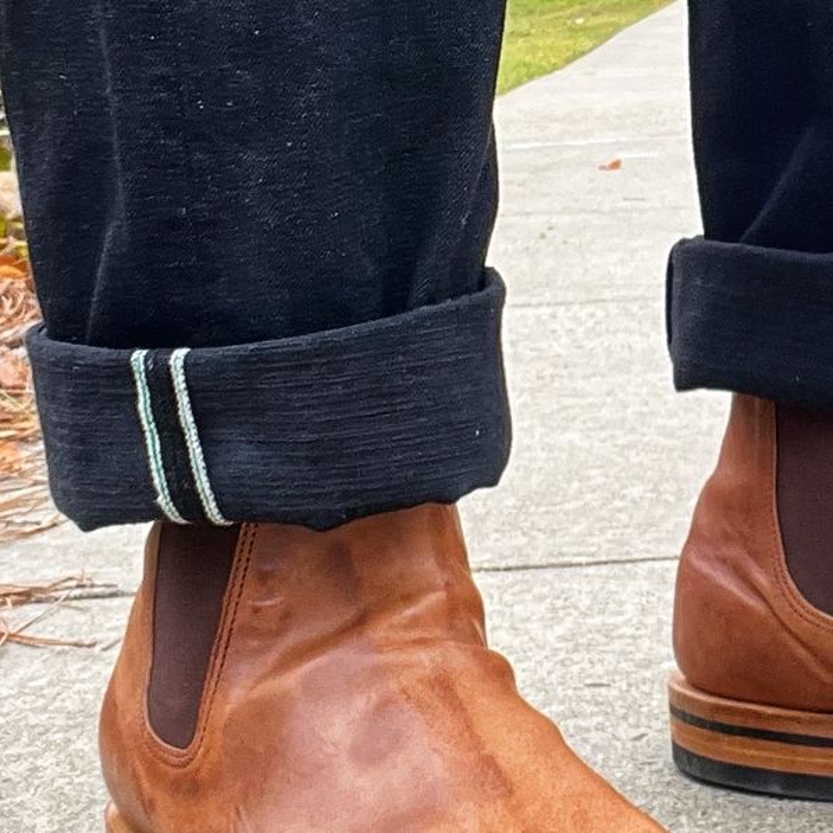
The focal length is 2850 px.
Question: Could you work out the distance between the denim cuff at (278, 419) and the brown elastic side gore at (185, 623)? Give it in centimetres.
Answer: 10.2

